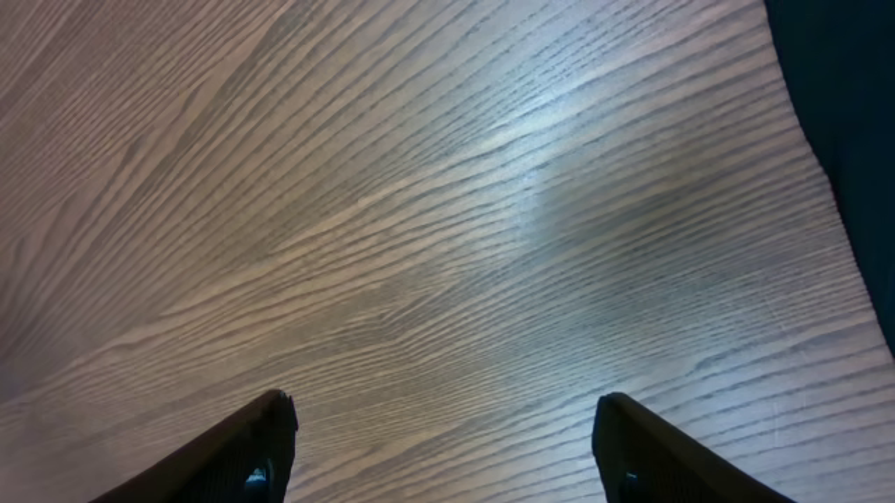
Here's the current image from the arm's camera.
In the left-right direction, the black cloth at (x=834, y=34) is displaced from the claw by 165 mm to the right.
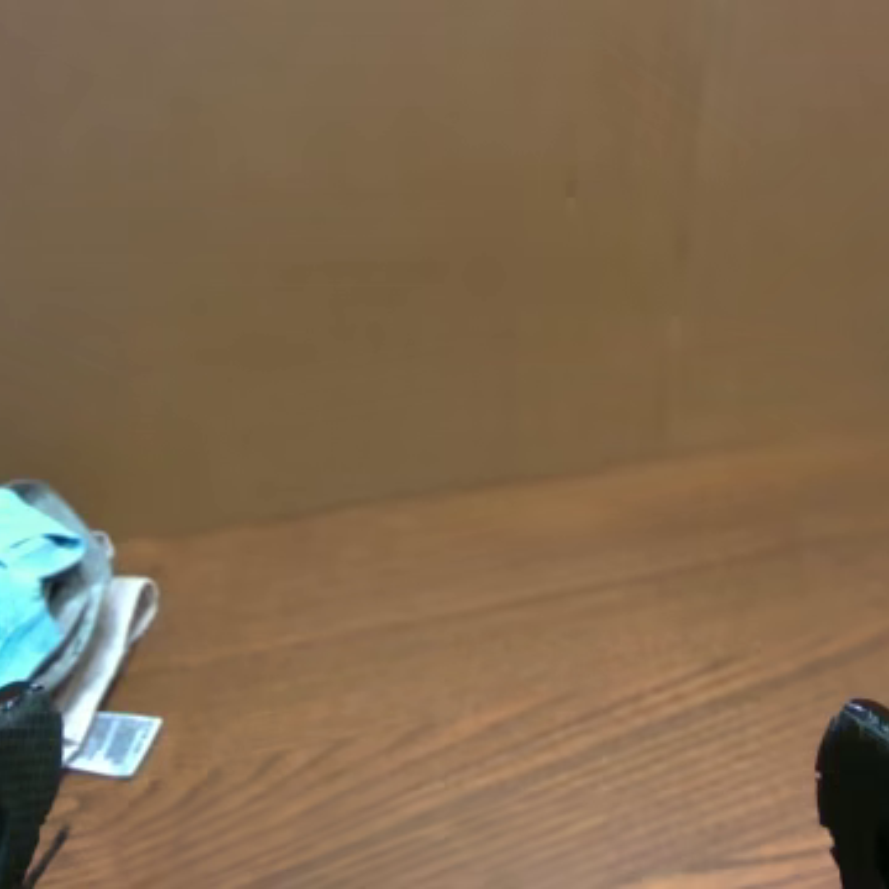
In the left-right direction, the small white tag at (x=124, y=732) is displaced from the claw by 174 mm to the left.
